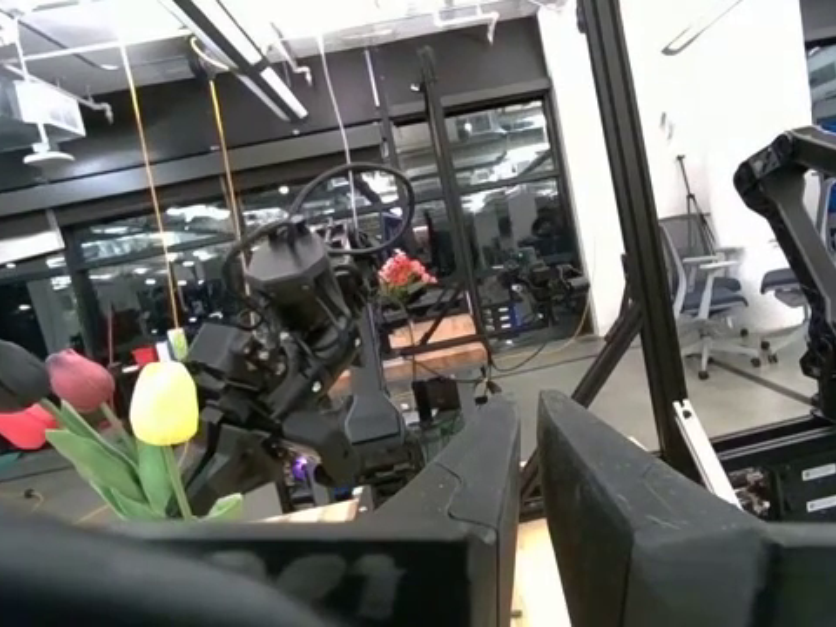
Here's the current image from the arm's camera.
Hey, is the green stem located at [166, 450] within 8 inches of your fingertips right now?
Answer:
No
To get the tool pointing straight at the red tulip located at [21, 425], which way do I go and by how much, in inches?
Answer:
11 left / 5 down
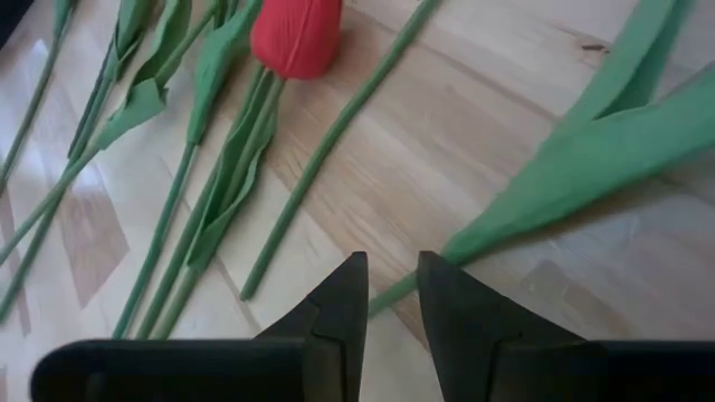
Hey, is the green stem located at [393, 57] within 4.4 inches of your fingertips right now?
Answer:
Yes
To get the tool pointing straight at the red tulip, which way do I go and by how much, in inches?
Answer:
1 left / 3 up
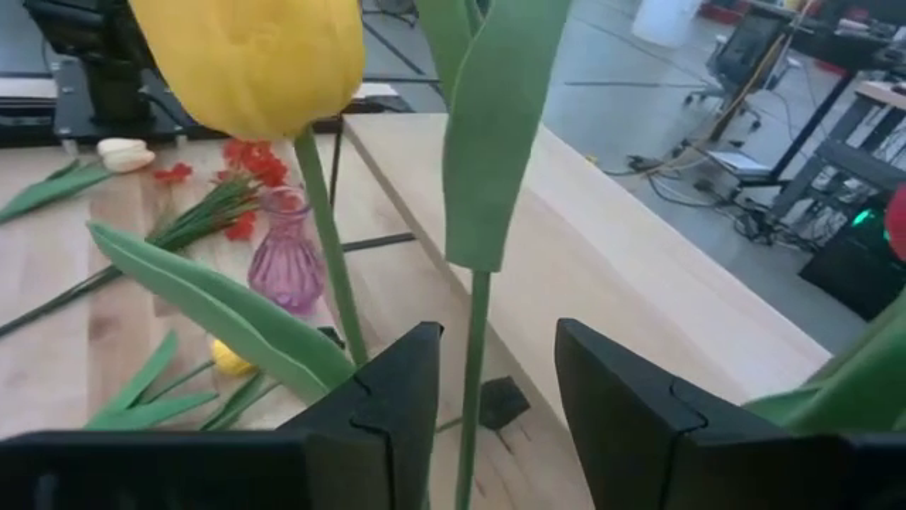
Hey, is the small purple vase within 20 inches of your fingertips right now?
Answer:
Yes
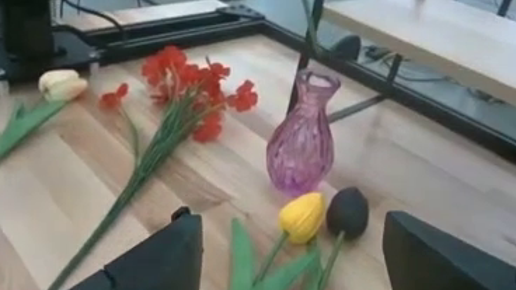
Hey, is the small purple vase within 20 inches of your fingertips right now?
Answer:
Yes
